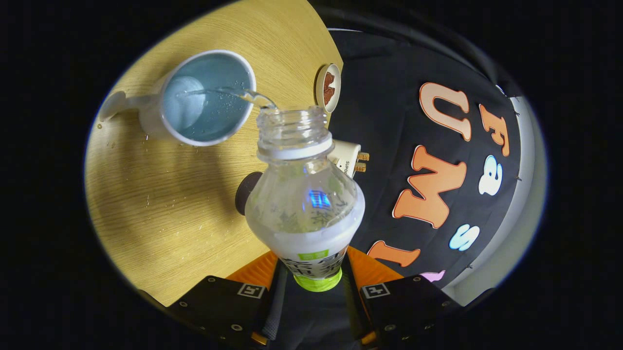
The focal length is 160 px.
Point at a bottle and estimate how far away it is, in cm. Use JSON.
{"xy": [305, 204], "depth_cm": 7.0}
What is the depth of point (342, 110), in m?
0.64
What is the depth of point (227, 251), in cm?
29.3
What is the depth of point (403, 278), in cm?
7.1
